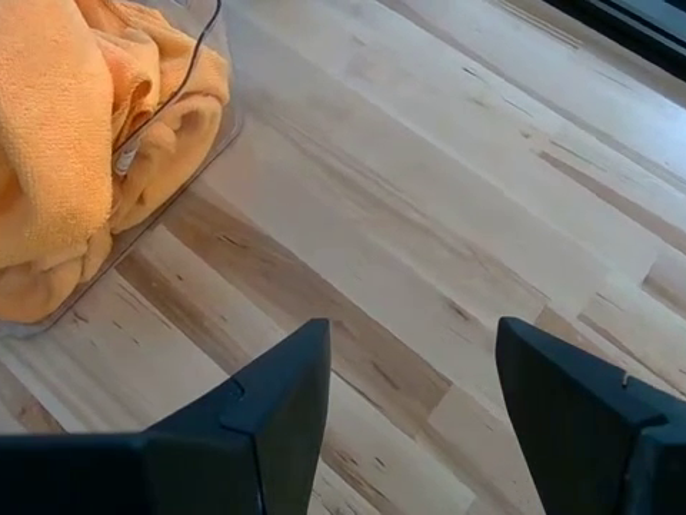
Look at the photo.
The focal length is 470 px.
Operator: What's the hand-relative offset to the cloth @ (45, 73)?
a: left: 0.17 m; down: 0.06 m; forward: 0.14 m
b: left: 0.17 m; up: 0.06 m; forward: 0.14 m
c: right: 0.17 m; down: 0.06 m; forward: 0.14 m
d: right: 0.17 m; up: 0.06 m; forward: 0.14 m
Robot: b
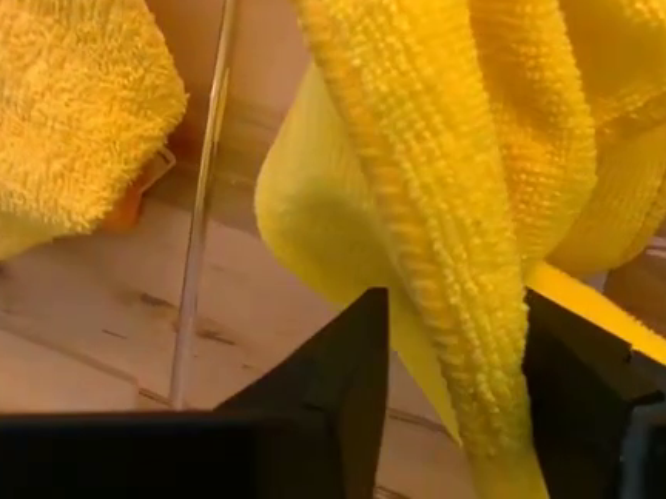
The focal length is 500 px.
Operator: What's the hand-relative offset to the heaped yellow towel @ (509, 123)?
a: right: 0.01 m; up: 0.04 m; back: 0.01 m
b: right: 0.01 m; down: 0.04 m; back: 0.01 m
Robot: a
